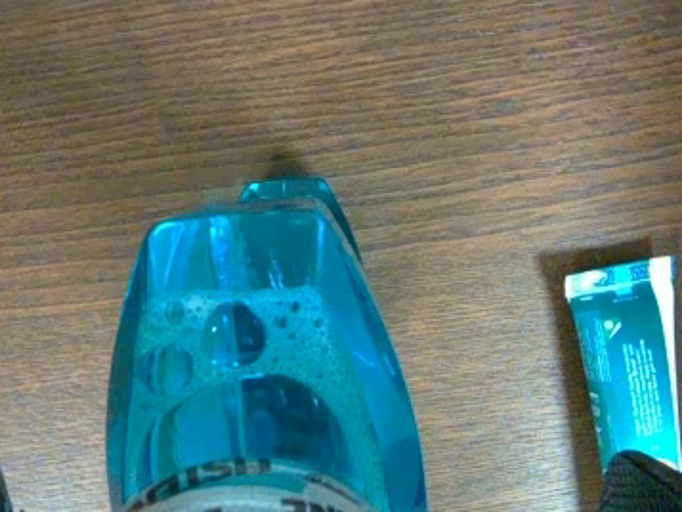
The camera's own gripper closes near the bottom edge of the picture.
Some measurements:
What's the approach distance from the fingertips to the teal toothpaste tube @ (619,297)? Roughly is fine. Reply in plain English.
Close to 10 cm.
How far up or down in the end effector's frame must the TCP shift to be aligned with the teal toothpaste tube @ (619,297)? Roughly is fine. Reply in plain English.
It's 2 cm down.
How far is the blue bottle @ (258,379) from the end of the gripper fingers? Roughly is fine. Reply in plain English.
roughly 2 cm
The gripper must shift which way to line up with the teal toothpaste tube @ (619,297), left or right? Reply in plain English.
That's right.
